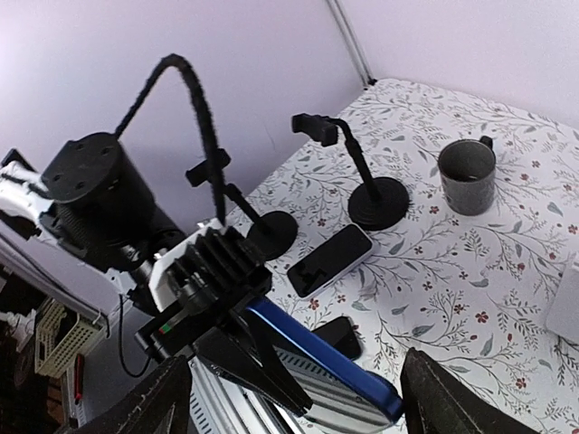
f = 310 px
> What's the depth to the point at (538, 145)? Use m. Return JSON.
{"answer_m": 0.427}
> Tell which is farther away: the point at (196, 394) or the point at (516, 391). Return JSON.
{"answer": "point at (196, 394)"}
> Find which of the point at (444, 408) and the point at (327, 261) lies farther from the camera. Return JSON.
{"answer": "point at (327, 261)"}
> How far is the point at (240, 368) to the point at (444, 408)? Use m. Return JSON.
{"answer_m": 0.124}
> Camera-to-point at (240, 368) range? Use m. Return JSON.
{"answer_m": 0.158}
